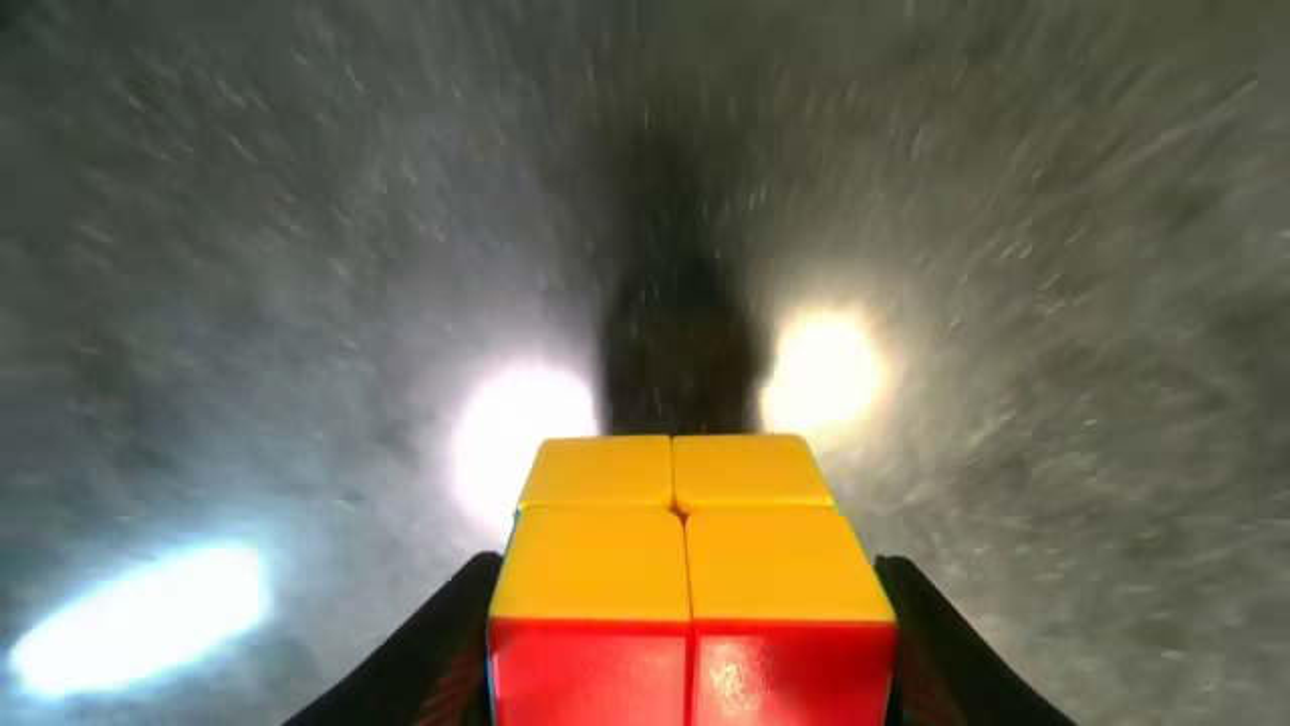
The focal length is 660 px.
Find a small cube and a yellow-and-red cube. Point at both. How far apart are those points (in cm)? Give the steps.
Small cube: pixel (732, 470), depth ~ 10.4 cm
Yellow-and-red cube: pixel (692, 612), depth ~ 7.5 cm
Difference in the image plane ~ 1.4 cm
Depth difference = 10.4 - 7.5 = 2.9 cm
Distance = sqrt(difference in the image plane**2 + depth difference**2) = sqrt(1.4**2 + 2.9**2) = 3.2 cm
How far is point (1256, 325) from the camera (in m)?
0.142
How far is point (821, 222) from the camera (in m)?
0.143
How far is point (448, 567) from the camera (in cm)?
17.5
